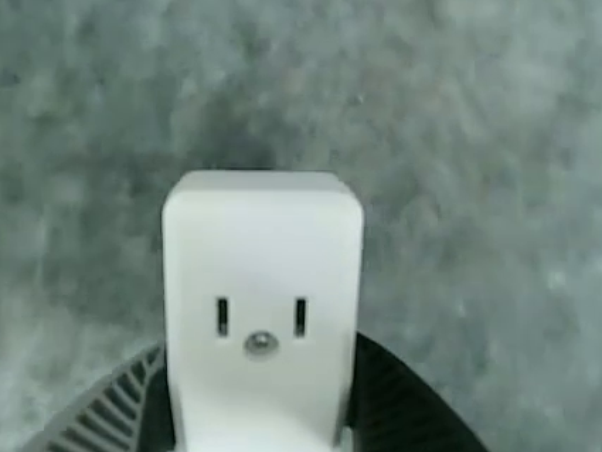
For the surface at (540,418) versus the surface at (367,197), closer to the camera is the surface at (367,197).
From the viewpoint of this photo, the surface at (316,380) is 10.7 cm away.
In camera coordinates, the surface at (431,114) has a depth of 12.1 cm.
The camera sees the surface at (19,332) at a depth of 12.3 cm.
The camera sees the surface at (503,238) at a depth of 13.5 cm.
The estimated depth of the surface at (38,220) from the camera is 11.4 cm.
